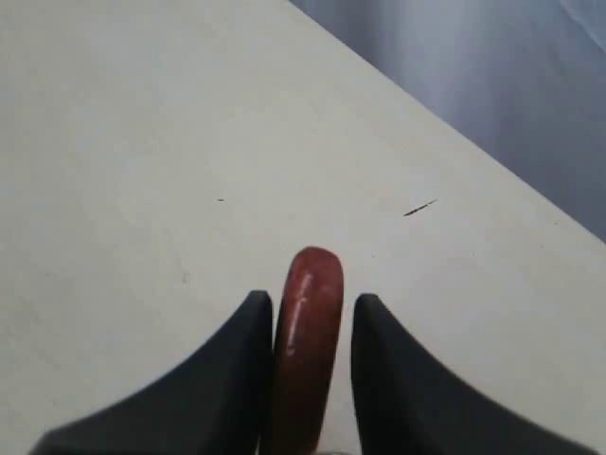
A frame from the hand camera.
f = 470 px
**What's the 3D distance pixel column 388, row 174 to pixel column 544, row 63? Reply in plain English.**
The straight-line distance between pixel column 388, row 174 and pixel column 544, row 63 is 37.5 cm.

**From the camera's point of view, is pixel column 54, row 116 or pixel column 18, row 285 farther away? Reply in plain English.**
Between pixel column 54, row 116 and pixel column 18, row 285, the one that lies farther from the camera is pixel column 54, row 116.

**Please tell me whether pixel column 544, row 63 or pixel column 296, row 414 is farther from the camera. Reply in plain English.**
When pixel column 544, row 63 and pixel column 296, row 414 are compared by camera distance, the farther is pixel column 544, row 63.

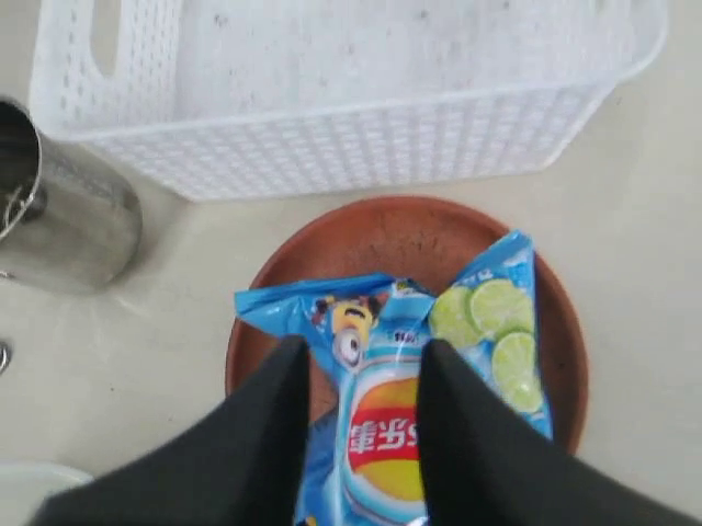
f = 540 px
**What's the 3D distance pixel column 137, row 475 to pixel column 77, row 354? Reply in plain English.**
The straight-line distance between pixel column 137, row 475 and pixel column 77, row 354 is 23.5 cm.

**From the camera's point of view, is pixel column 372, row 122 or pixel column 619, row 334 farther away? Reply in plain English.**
Between pixel column 372, row 122 and pixel column 619, row 334, the one that lies farther from the camera is pixel column 619, row 334.

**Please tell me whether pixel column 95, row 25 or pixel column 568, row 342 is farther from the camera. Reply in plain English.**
When pixel column 95, row 25 and pixel column 568, row 342 are compared by camera distance, the farther is pixel column 95, row 25.

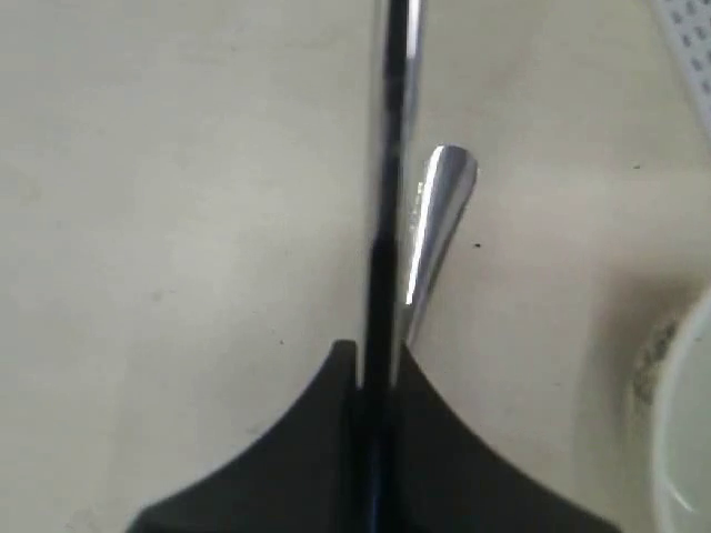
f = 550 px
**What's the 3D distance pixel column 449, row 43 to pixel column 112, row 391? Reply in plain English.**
The straight-line distance between pixel column 449, row 43 and pixel column 112, row 391 is 16.6 cm.

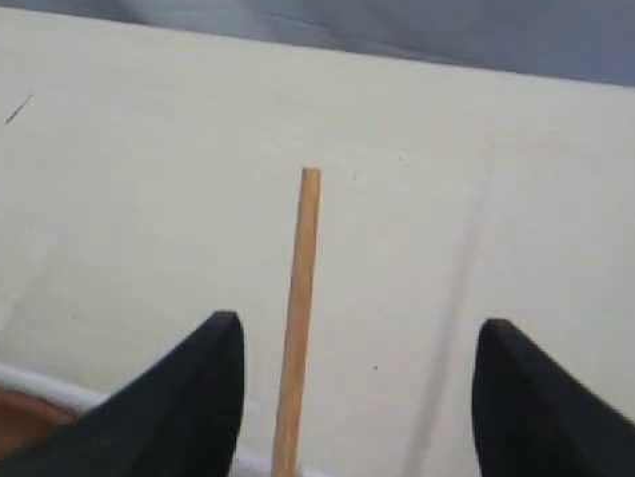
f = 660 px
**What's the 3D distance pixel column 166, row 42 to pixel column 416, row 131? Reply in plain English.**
The straight-line distance between pixel column 166, row 42 and pixel column 416, row 131 is 15.5 cm.

